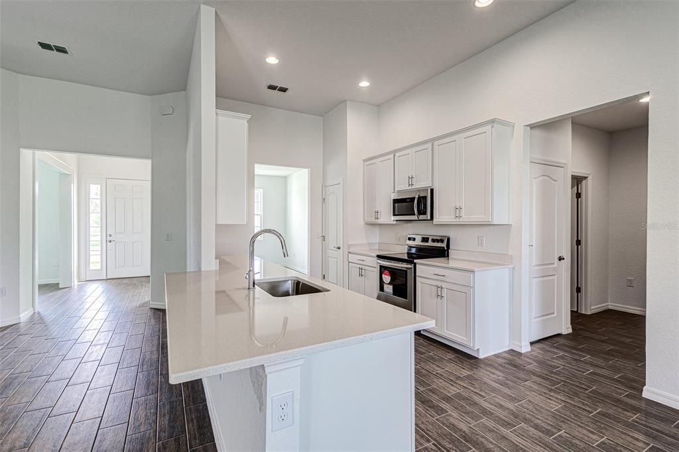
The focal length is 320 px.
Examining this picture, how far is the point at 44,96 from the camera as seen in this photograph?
14.2 feet

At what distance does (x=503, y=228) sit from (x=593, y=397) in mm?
1625

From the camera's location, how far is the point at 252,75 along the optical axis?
13.8ft

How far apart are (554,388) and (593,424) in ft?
1.46

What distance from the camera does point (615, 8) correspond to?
8.34 feet

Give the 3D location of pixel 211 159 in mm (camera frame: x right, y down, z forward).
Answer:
(-1170, -611, 2938)

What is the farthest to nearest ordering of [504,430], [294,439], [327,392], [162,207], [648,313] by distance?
[162,207] > [648,313] > [504,430] > [327,392] > [294,439]

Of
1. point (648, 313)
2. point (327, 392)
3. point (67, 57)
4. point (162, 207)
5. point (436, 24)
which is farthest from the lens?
point (162, 207)

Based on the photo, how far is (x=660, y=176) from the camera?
90.3 inches

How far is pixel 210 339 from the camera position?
1131 mm

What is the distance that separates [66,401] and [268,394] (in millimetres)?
2328

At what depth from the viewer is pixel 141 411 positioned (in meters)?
2.24

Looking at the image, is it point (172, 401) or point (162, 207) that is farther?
point (162, 207)

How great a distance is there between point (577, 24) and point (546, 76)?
0.43 metres

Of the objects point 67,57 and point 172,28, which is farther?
point 67,57

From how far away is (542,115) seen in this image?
3076 mm

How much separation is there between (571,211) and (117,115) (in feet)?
22.6

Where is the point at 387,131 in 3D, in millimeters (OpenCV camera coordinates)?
(768, -1510, 5121)

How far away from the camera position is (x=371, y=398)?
1370mm

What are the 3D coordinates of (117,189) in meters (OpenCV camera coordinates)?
(-5.03, -0.83, 7.25)

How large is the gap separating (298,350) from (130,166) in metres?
8.12

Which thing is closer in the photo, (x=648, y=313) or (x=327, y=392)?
(x=327, y=392)

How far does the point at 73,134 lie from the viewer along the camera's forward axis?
4488 millimetres
